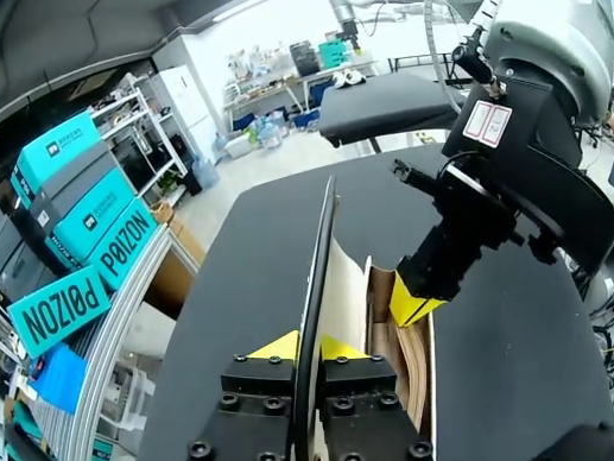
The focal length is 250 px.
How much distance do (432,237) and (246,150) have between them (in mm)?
4244

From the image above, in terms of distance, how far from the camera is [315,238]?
489 millimetres

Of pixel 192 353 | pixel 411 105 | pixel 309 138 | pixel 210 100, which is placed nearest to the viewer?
pixel 192 353

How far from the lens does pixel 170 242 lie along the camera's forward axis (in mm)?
926

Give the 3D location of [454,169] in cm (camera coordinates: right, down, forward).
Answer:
(7.1, -3.1, 10.4)

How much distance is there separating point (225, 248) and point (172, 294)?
2.510 feet

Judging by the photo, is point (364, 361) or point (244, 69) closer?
point (364, 361)

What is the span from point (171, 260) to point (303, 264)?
82.9cm

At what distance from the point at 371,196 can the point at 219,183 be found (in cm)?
337.7

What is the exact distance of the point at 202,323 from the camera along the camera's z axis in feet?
1.364

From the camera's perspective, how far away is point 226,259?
541 mm

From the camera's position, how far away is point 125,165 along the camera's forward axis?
2.535m

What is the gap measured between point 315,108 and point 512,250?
4317 millimetres

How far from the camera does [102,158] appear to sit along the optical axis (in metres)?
0.678

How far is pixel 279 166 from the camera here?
3.105 metres

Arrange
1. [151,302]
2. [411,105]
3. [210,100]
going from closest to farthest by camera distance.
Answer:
[411,105] → [151,302] → [210,100]

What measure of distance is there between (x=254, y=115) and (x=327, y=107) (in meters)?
3.615

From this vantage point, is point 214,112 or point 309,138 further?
point 214,112

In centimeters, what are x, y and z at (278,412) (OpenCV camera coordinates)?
(-0.9, 5.6, 6.2)

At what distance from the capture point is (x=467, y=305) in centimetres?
27.6

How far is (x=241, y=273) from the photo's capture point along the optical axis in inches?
19.07

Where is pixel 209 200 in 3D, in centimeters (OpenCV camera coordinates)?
(-129.9, -41.6, 318.0)
